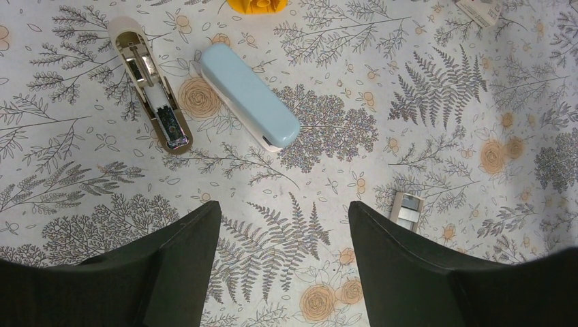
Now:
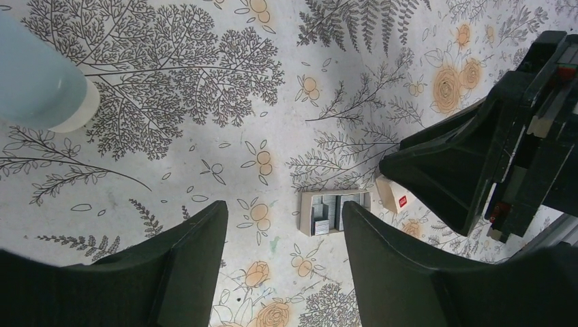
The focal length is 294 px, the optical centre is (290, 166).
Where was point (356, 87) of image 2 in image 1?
[423, 147]
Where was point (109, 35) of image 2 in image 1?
[295, 108]
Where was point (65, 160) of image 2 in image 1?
[266, 166]
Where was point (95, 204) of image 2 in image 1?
[273, 191]
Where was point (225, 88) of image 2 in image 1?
[345, 139]
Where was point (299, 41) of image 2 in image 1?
[389, 117]
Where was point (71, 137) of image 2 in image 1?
[271, 155]
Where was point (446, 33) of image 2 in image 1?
[492, 118]
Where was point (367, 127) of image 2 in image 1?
[429, 174]
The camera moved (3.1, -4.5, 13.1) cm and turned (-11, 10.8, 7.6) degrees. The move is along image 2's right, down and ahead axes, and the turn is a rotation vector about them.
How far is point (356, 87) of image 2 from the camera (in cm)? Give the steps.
Same point in image 1: (423, 147)
Lens distortion: small
With the camera's turn undone = (423, 147) rotated by (11, -10.8, -7.6) degrees = (357, 78)
Parallax in y = 78 − 87 = -9 px, too small to triangulate
Estimated depth ≈ 22.5 cm
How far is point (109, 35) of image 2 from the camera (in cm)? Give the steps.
Same point in image 1: (295, 108)
Lens distortion: small
With the camera's turn undone = (295, 108) rotated by (11, -10.8, -7.6) degrees = (225, 48)
Parallax in x = 225 − 109 = 116 px
Pixels from centre = 225 − 290 = -65 px
Depth = (focal length × move right − pixels from centre × move ahead) / parallax = (294 × 3.1 − (-65) × 13.1) / 116 = (911.4 − (-851.5)) / 116 = 1762.9 / 116 = 15.2 cm
